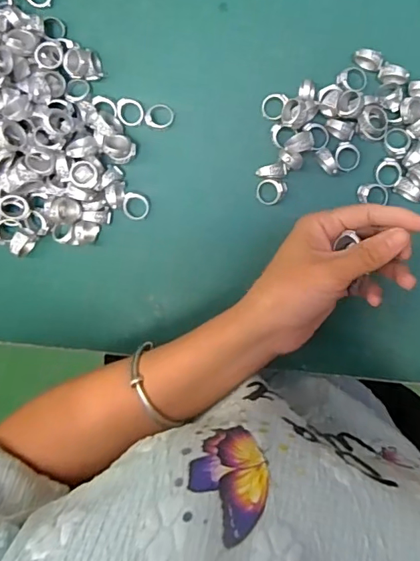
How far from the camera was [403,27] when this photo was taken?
0.34 m

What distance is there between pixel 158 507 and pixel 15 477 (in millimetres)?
144

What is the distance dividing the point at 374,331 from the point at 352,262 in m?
0.12

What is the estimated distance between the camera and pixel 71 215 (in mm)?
388

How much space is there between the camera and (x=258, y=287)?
0.31 m

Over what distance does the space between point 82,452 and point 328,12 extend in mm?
366

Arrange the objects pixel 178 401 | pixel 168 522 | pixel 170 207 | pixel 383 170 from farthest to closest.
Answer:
pixel 170 207, pixel 383 170, pixel 178 401, pixel 168 522

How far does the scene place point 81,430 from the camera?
1.139 ft

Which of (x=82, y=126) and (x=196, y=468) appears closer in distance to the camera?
(x=196, y=468)

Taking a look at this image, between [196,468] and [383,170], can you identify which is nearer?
[196,468]

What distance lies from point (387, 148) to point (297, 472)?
0.787 ft

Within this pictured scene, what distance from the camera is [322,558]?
0.714 feet

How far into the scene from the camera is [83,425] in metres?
0.35

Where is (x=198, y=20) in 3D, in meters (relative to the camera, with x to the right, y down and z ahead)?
(-0.010, -0.215, 0.369)

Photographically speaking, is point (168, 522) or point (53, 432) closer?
point (168, 522)

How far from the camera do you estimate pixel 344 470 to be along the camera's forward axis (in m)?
0.25

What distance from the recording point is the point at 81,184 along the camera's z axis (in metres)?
0.37

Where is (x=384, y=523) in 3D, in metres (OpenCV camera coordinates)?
(0.079, 0.104, 0.228)

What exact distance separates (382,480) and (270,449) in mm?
58

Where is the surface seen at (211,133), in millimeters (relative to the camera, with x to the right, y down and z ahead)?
(1, -121, 379)

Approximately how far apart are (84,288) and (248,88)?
211mm

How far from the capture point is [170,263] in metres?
0.40

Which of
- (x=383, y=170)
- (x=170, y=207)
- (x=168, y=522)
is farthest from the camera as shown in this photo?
(x=170, y=207)
